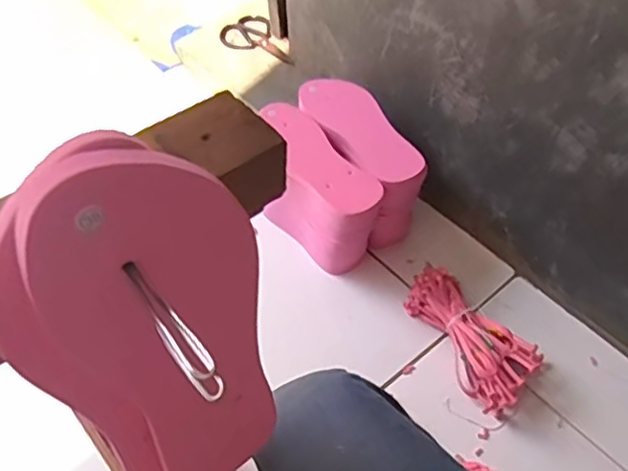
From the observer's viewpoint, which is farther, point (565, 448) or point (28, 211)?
point (565, 448)

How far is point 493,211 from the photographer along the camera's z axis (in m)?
0.90

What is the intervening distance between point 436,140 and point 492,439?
0.42 m

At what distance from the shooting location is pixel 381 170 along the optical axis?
33.09 inches

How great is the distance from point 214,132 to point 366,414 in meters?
0.26

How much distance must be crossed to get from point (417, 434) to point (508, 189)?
47.4 centimetres

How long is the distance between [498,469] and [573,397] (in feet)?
0.46

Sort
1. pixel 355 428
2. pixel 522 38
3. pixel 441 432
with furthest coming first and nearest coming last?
pixel 441 432 → pixel 522 38 → pixel 355 428

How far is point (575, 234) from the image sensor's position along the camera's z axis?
2.631 feet

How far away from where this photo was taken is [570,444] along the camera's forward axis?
766 mm

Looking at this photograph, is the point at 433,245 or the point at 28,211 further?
the point at 433,245

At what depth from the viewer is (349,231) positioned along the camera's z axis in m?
0.84

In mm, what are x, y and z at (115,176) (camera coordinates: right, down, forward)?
(-74, -22, 233)

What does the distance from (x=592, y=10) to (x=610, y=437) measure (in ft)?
1.64

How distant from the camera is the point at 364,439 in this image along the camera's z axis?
17.78 inches

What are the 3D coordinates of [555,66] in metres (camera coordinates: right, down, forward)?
(0.268, -0.187, 0.697)

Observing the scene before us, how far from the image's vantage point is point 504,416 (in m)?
0.79

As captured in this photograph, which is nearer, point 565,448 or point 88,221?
point 88,221

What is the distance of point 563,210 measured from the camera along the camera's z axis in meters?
0.80

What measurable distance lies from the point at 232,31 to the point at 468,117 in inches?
22.92

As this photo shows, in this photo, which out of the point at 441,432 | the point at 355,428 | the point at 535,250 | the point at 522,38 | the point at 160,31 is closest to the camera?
the point at 355,428

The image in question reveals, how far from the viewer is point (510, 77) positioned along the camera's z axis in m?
0.76

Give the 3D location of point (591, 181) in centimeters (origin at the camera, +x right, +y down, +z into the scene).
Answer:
(32.7, -6.4, 74.2)
